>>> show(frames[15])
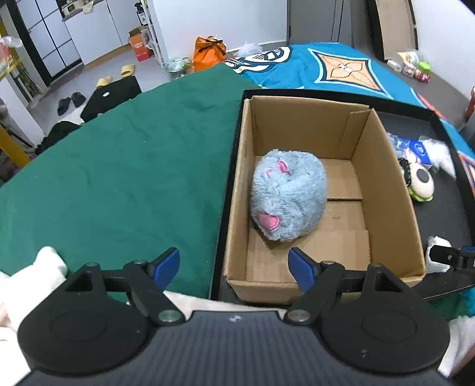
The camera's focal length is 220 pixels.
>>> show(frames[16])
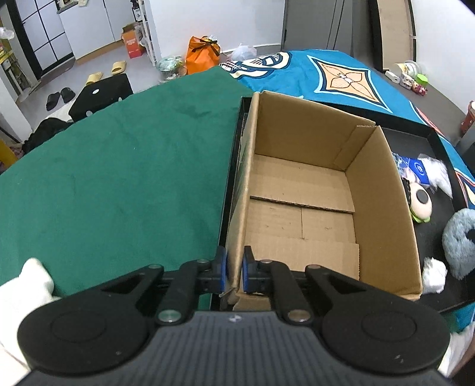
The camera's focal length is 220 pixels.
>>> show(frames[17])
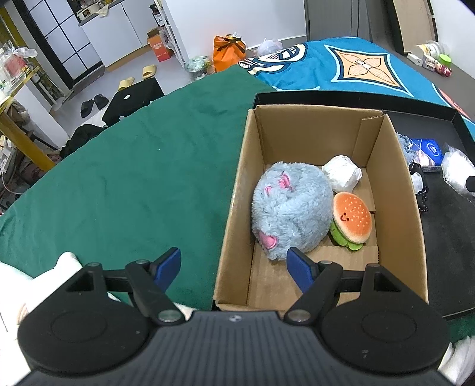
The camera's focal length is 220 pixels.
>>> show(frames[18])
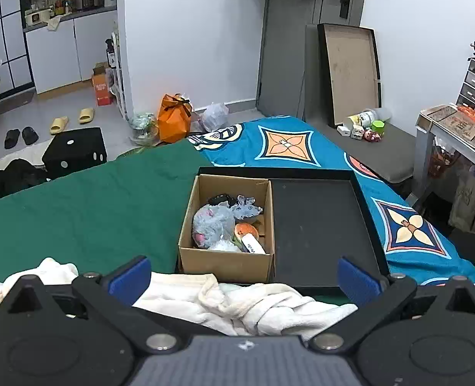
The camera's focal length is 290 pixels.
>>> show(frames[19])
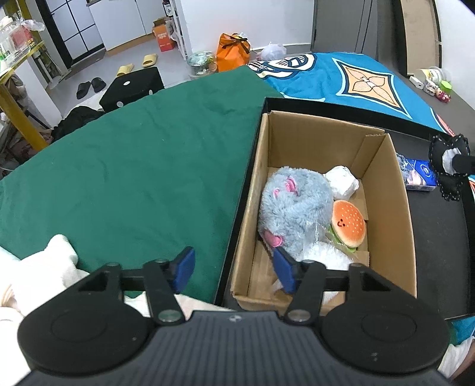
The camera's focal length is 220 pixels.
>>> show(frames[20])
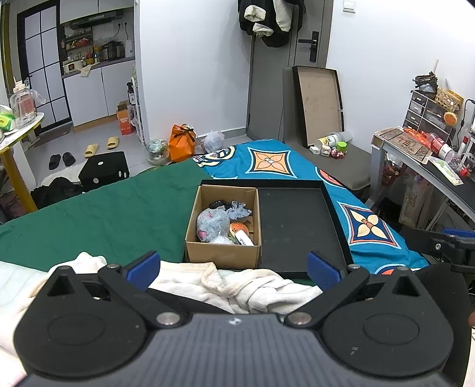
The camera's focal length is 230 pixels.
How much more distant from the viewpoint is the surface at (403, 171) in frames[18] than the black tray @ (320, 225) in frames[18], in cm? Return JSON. {"answer_cm": 21.8}
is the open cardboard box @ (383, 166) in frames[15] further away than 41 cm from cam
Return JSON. {"answer": false}
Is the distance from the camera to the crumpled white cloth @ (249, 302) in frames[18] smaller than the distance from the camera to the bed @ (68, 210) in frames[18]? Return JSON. {"answer": true}
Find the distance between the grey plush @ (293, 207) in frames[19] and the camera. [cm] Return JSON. {"answer_cm": 19.6}
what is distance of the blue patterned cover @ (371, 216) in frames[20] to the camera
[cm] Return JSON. {"answer_cm": 63.2}
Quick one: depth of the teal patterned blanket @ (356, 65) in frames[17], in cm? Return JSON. {"answer_cm": 37.9}
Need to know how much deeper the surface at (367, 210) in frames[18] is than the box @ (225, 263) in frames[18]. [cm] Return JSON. {"answer_cm": 16.7}
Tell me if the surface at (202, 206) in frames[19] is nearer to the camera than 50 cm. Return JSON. {"answer": true}
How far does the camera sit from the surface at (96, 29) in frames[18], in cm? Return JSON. {"answer_cm": 205.4}
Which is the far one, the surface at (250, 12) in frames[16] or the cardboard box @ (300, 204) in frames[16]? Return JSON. {"answer": "surface at (250, 12) in frames[16]"}
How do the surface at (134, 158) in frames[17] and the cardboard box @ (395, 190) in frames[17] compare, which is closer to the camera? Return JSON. {"answer": "cardboard box @ (395, 190) in frames[17]"}
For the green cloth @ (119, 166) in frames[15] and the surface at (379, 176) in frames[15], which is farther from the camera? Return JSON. {"answer": "green cloth @ (119, 166) in frames[15]"}
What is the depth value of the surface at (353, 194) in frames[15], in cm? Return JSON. {"answer_cm": 24.6}
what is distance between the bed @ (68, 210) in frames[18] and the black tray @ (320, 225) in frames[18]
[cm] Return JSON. {"answer_cm": 60.2}
